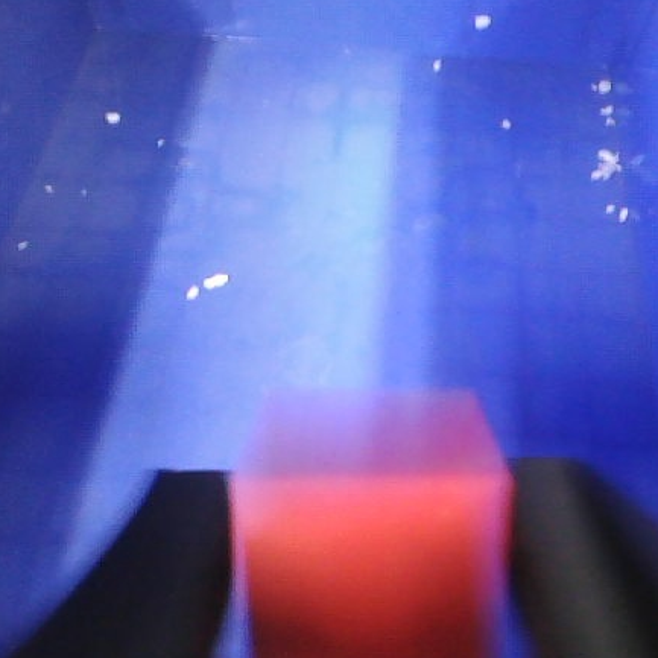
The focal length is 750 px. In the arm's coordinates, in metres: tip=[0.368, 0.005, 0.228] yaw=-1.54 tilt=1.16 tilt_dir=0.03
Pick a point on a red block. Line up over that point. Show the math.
Red block: at (371, 555)
Where the gripper would land: (360, 498)
Offset right in the picture ≈ 0.000 m
Offset up in the picture ≈ -0.019 m
Picture right, in the arm's axes = (cos(yaw), sin(yaw)) = (cos(-1.54), sin(-1.54)) = (0.031, -1.000)
Picture up, in the arm's axes = (-sin(yaw), cos(yaw)) = (1.000, 0.031)
Move = offset right × picture right + offset up × picture up = 0.000 × (0.031, -1.000) + (-0.019) × (1.000, 0.031) = (-0.019, -0.001) m
New position = tip + move = (0.368, 0.005) + (-0.019, -0.001) = (0.349, 0.004) m
Length of the move = √((-0.019)² + (-0.001)²) = 0.019 m
Lined up before the move (within 0.02 m)? 0.019 < 0.02, so yes
